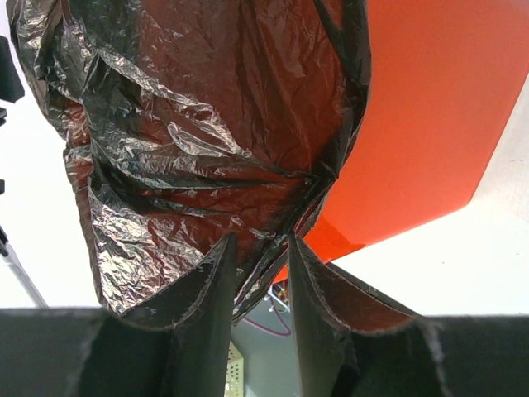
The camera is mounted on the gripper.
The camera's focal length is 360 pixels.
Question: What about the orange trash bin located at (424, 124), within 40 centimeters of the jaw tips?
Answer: Yep

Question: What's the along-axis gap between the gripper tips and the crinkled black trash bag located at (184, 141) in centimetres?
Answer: Roughly 2.3 centimeters

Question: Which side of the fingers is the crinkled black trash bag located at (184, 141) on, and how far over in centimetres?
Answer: Left: 2.9 centimeters

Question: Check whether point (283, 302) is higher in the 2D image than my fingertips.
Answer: Nope

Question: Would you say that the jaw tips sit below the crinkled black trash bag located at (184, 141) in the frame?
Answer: Yep

